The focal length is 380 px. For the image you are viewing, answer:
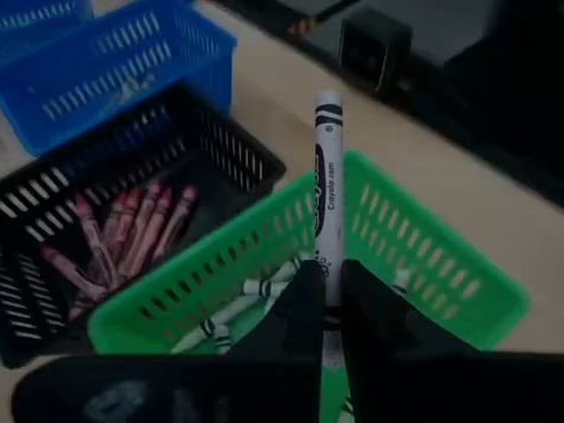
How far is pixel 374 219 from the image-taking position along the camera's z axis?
0.209 m

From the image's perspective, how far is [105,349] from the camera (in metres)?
0.157

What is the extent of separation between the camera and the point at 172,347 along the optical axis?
205mm

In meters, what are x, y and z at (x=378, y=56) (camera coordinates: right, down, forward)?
(0.070, -0.112, 0.273)

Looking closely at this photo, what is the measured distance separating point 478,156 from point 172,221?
0.701 ft

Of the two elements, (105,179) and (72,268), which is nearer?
(72,268)

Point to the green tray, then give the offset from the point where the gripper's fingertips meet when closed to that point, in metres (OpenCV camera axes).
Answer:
[411, 254], offset (0.054, 0.002, 0.087)

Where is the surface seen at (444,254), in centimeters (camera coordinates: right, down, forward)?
(7.8, 2.0, 17.8)

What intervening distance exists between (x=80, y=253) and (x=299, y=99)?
19.7 cm

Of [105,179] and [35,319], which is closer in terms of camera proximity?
[35,319]

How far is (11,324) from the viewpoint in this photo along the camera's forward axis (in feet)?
0.585

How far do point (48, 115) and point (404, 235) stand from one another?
0.294m

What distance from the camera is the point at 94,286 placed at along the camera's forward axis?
0.697ft

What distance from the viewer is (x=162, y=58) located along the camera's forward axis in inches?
13.48

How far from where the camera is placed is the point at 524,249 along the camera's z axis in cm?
22.0

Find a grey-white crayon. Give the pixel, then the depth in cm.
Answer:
[327, 165], 10.6 cm

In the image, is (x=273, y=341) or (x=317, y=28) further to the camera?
(x=317, y=28)

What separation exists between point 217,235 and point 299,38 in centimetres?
25.0

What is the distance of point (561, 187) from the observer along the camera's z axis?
0.241 m
